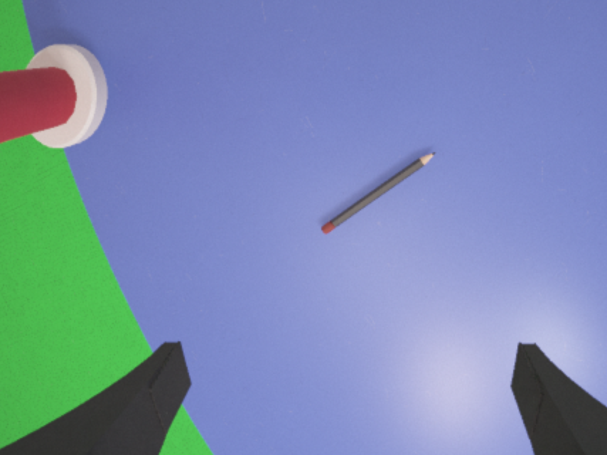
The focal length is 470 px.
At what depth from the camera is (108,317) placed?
4.928 ft

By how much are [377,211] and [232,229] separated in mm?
122

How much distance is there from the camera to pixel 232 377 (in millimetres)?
446

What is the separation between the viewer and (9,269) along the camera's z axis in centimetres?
151.8

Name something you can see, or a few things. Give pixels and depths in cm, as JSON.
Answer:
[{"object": "pencil", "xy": [375, 194], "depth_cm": 35.8}]

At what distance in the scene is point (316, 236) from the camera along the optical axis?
15.14 inches

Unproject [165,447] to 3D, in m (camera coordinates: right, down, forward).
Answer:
(-0.571, 0.857, 1.678)

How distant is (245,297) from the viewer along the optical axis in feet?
1.357

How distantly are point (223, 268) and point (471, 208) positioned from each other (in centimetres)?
21.5

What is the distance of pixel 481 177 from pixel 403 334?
155mm

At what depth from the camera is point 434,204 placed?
1.182 feet

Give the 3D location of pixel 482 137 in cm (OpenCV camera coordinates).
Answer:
(13.6, -7.0, 33.7)

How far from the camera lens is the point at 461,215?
0.360 meters

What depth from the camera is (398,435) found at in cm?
44.3

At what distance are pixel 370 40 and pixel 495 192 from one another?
0.154 meters
